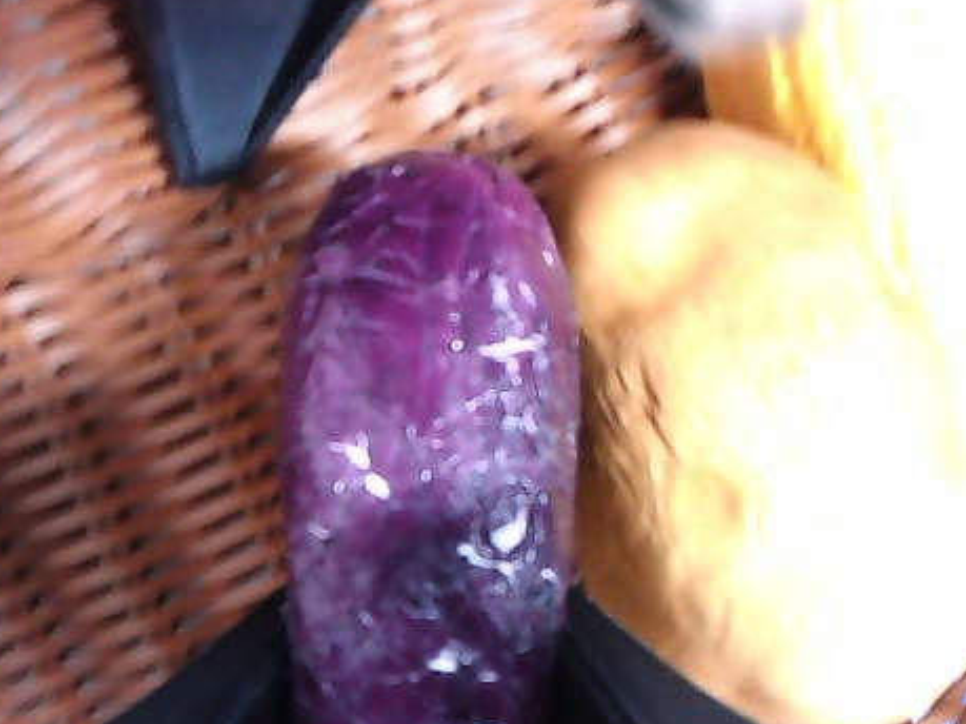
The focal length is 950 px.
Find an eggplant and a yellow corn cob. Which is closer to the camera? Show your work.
Eggplant: at (428, 495), depth ≈ 9.0 cm
Yellow corn cob: at (933, 179), depth ≈ 15.2 cm
Depths: 9.0 < 15.2
Closer to the camera: eggplant
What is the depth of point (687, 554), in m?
0.135
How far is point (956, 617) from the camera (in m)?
0.137
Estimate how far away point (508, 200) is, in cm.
9.7
